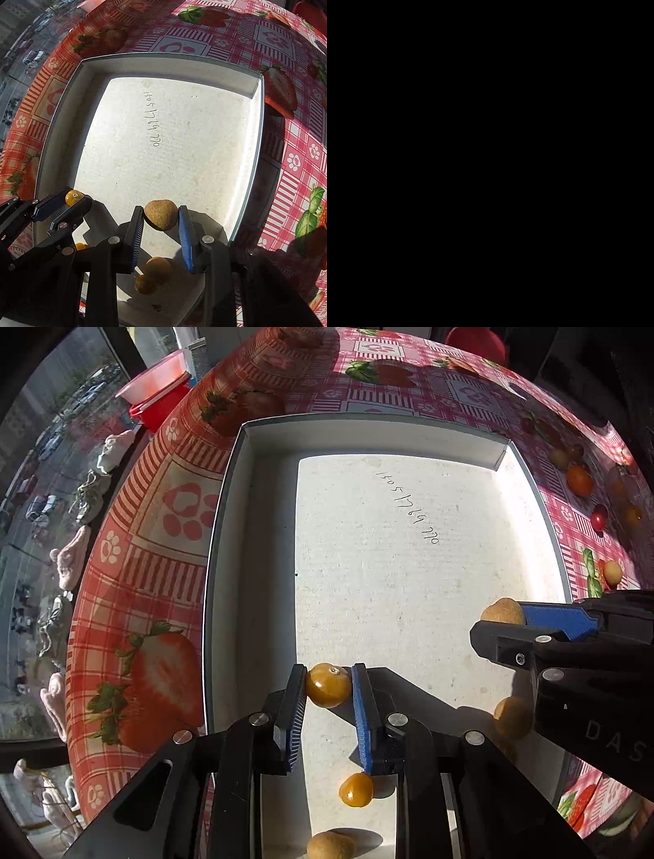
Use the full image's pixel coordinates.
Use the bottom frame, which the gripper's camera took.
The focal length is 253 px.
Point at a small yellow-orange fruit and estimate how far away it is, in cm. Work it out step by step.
Pixel: (328, 684)
Opposite edges: (328, 662), (328, 708)
Size in the image = 708 − 662 = 46 px
Actual size ≈ 2.1 cm
Depth = focal length × actual size ÷ size in the image = 253 × 2.1 ÷ 46 = 11.6 cm
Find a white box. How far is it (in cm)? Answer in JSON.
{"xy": [229, 499], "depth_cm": 12.7}
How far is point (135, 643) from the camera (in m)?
0.118
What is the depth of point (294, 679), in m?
0.104
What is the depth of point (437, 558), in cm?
14.3
